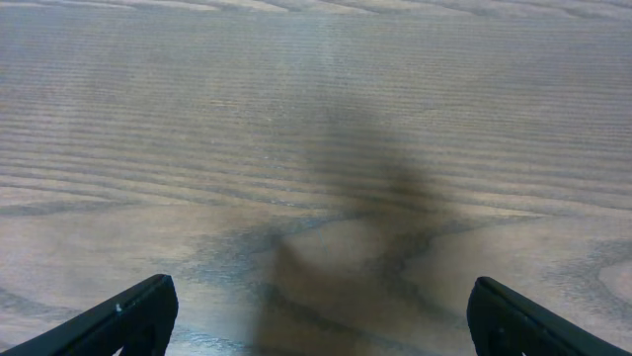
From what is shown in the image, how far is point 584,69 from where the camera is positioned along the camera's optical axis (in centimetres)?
24.5

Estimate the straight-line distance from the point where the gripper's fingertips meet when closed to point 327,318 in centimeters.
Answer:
8.8

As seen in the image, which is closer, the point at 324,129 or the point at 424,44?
the point at 324,129

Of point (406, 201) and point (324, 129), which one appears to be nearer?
point (406, 201)

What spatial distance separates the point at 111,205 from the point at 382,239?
6.72 inches

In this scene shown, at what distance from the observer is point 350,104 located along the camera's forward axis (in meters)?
0.233

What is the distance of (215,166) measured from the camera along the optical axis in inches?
8.37

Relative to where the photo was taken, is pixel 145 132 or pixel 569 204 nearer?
pixel 569 204

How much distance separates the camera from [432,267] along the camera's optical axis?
183mm

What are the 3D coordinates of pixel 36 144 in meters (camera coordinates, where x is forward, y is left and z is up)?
(0.221, 0.197, 0.024)

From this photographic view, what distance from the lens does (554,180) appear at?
20.5 centimetres

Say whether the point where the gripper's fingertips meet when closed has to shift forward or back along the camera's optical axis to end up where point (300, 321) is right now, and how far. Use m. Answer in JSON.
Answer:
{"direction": "forward", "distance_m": 0.077}

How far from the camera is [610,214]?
19.5 cm

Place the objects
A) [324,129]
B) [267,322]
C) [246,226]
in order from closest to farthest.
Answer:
[267,322], [246,226], [324,129]

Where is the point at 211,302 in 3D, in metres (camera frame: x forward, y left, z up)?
(0.176, 0.059, -0.068)

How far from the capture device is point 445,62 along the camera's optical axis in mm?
249

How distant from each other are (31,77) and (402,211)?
29.7cm

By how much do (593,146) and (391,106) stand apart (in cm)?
13.9

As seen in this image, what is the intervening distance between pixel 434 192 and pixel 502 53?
0.140 meters

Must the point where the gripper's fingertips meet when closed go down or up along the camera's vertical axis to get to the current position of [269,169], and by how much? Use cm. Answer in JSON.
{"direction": "up", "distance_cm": 4.0}

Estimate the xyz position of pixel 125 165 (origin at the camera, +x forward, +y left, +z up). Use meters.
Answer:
(0.213, 0.129, 0.009)

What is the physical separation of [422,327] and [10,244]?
24.5 cm

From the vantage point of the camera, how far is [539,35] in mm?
261

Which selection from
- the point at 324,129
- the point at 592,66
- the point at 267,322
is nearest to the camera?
the point at 267,322

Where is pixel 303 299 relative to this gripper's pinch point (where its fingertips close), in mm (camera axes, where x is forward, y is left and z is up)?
(81, 8, -33)

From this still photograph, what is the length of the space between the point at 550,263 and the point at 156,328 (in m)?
0.203

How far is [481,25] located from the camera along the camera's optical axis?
26.7 cm
